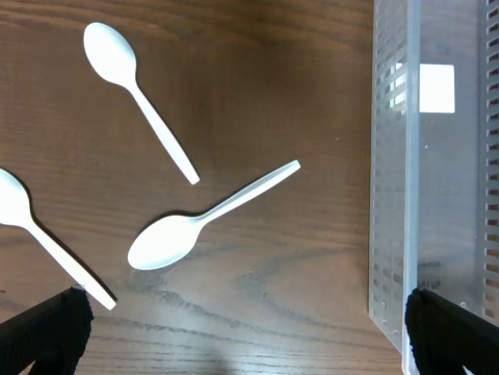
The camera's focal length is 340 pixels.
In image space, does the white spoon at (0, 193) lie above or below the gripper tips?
The white spoon at (0, 193) appears above the gripper tips in the shot.
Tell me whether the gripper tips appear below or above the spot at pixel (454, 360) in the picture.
In the picture, the gripper tips are above the spot at pixel (454, 360).
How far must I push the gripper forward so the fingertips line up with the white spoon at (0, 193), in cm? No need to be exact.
The white spoon at (0, 193): 19 cm.
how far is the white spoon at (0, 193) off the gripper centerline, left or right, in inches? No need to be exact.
For the white spoon at (0, 193): 8 in to the left.
